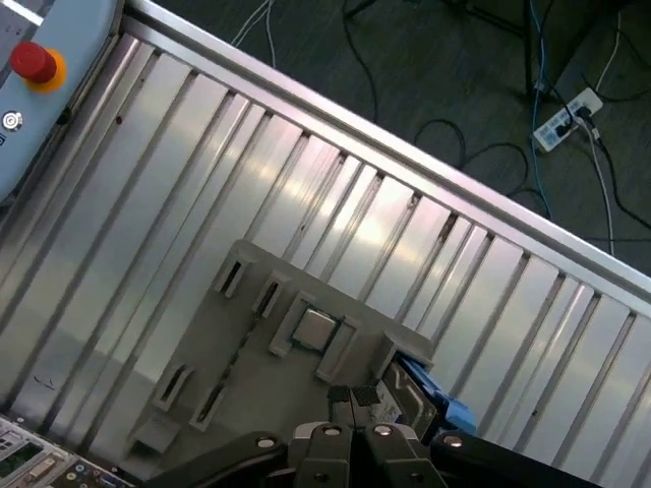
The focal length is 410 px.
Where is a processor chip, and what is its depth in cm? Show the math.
Position in the image: (313, 327)
Endpoints: (306, 346), (322, 314)
Apparent size = √((322 - 306)² + (346 - 314)²) = 36 px
Actual size ≈ 3.2 cm
Depth = focal length × actual size / apparent size = 410 × 3.2 / 36 = 36.4 cm
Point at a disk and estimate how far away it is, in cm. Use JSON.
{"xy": [407, 400], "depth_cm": 26.3}
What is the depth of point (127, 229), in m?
0.37
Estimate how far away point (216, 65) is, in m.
0.38
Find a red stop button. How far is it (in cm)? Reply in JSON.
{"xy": [36, 63], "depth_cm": 31.4}
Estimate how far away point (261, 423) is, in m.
0.36
